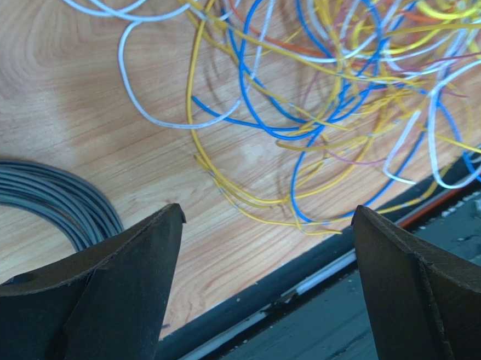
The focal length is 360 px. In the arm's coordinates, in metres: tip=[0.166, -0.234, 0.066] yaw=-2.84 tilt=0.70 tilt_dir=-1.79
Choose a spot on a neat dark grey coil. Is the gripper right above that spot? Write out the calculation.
Neat dark grey coil: at (12, 193)
Spot straight below the gripper: (227, 177)
Offset right in the image ≈ -0.101 m
Offset up in the image ≈ 0.006 m, ignoring height (the point only appears below the landing spot because of the viewpoint)
Image right, in the arm's axes = (cos(yaw), sin(yaw)) = (cos(-2.84), sin(-2.84)) = (-0.955, -0.297)
Image up, in the arm's axes = (-sin(yaw), cos(yaw)) = (0.297, -0.955)
Move = offset right × image right + offset up × image up = -0.101 × (-0.955, -0.297) + 0.006 × (0.297, -0.955) = (0.098, 0.024) m
Goal = tip + move = (0.166, -0.234) + (0.098, 0.024) = (0.264, -0.210) m
Distance to move = √(0.098² + 0.024²) = 0.101 m
Lined up (within 0.02 m)? 0.101 ≥ 0.02, so no
